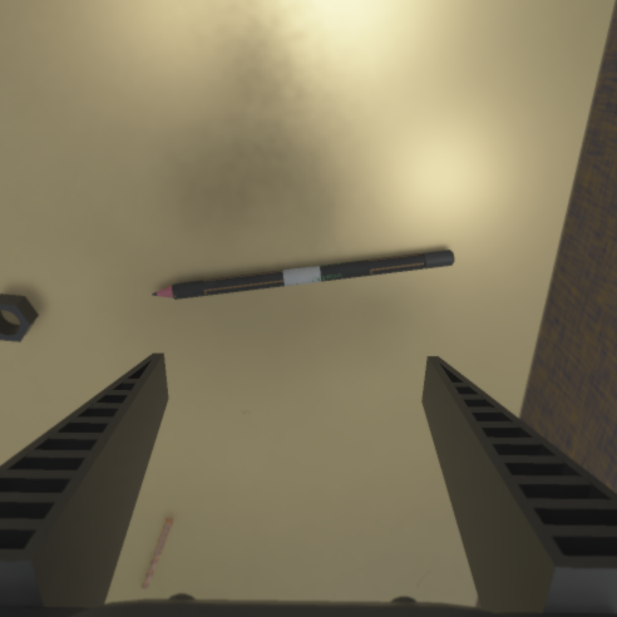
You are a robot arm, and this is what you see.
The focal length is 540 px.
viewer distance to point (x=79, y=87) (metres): 0.208
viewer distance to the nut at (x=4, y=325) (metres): 0.250
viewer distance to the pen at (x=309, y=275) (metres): 0.242
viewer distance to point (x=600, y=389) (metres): 0.459
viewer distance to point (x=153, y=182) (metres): 0.227
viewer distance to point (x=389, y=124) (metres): 0.220
